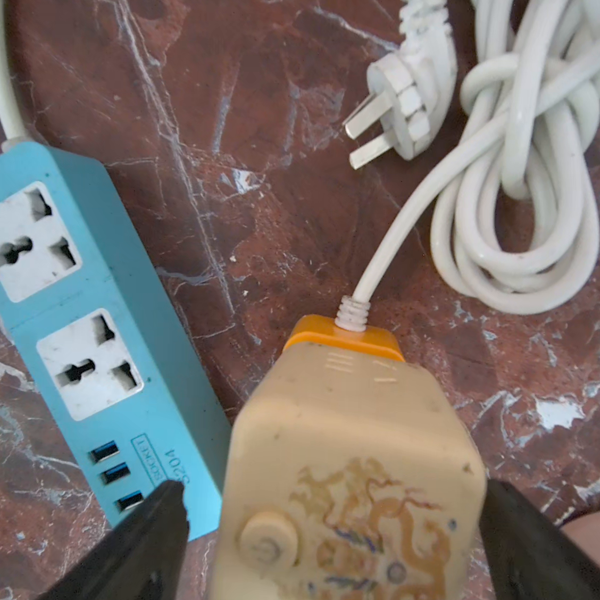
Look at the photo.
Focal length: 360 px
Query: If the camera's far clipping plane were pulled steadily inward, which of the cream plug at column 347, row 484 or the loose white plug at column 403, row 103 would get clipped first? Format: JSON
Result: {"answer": "the loose white plug"}
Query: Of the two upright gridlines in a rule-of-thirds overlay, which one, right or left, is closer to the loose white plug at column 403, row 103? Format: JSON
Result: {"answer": "right"}
